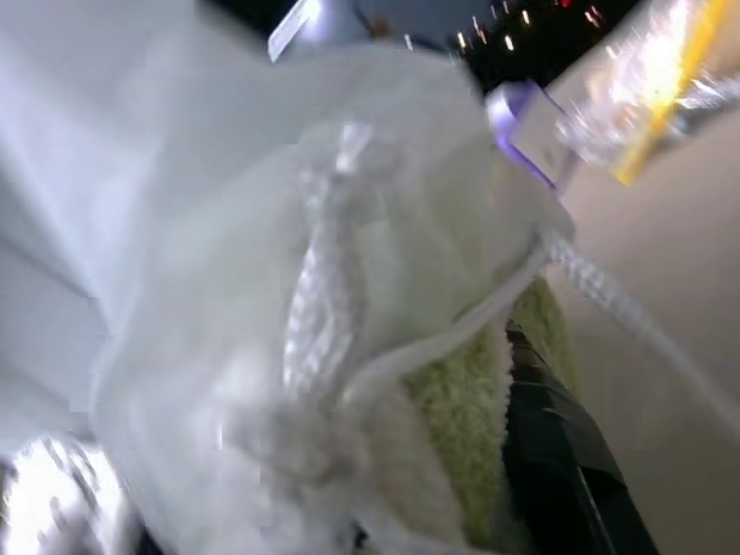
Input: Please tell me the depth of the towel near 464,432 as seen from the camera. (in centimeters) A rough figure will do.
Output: 6 cm
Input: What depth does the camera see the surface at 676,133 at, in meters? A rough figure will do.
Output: 0.26 m
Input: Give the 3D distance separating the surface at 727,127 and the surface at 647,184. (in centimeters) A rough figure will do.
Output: 4 cm
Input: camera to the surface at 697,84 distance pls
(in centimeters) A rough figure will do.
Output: 25 cm
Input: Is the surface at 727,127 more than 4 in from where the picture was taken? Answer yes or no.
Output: yes
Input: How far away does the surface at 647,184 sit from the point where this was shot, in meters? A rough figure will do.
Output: 0.26 m
